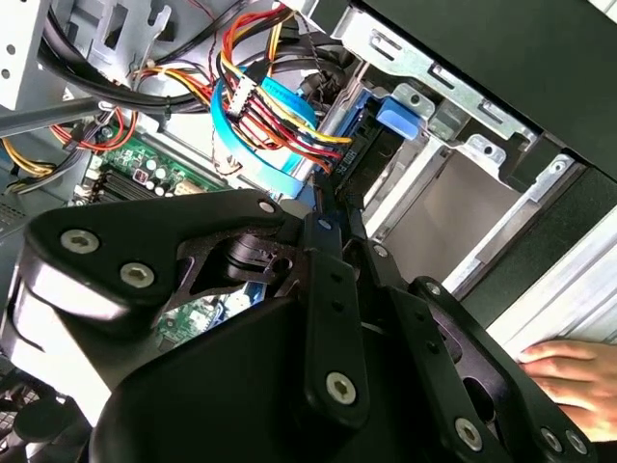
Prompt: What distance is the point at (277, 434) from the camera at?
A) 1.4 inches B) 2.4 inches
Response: B) 2.4 inches

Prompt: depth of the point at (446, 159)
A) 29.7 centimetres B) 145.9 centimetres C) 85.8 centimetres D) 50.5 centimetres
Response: A) 29.7 centimetres

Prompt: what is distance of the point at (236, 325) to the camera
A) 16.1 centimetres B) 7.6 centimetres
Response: B) 7.6 centimetres

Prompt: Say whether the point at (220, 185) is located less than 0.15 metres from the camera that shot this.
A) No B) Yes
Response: A) No

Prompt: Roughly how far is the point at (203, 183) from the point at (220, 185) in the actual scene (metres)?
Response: 0.013 metres

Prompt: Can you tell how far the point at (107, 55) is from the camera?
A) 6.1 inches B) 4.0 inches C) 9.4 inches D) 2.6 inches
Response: C) 9.4 inches

